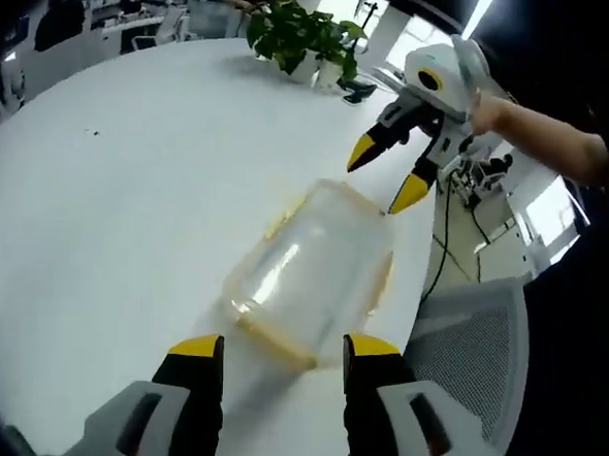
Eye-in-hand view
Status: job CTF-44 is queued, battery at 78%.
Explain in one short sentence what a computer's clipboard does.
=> It temporarily holds copied or cut data so that it can be pasted elsewhere.
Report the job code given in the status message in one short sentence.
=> The job code is CTF-44.
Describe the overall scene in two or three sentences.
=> A clear, shallow container with tan strips along its edges rests on a large white table. Two black fingers with yellow tips reach in from the bottom of the view, while a person's arm holds a similar yellow-tipped gripper on the right. Leafy green plants stand at the far side of the table, with bright windows in the background.
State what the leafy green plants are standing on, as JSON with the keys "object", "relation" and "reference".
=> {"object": "leafy green plants", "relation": "on", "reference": "white table"}
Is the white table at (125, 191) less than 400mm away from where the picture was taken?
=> yep
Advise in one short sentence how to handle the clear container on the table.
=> Grip it gently by opposite edges and keep it level so it doesn't bend or slip.
